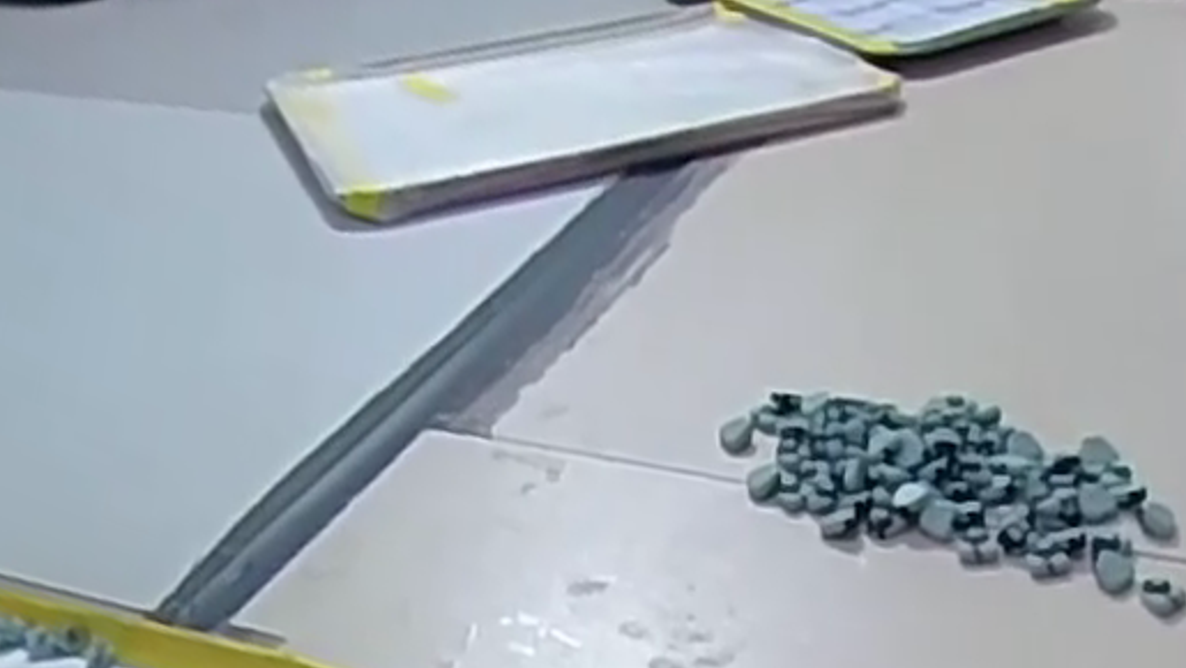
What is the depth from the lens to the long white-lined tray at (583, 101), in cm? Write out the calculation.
Edge pixels: (310, 173), (899, 77)
True size parallel to the image plane ≈ 32.9 cm
Apparent size = √((899 − 310)² + (173 − 77)²) = 597 px
Focal length ≈ 1560 px
Depth = focal length × true size / apparent size = 1560 × 32.9 / 597 = 86.0 cm
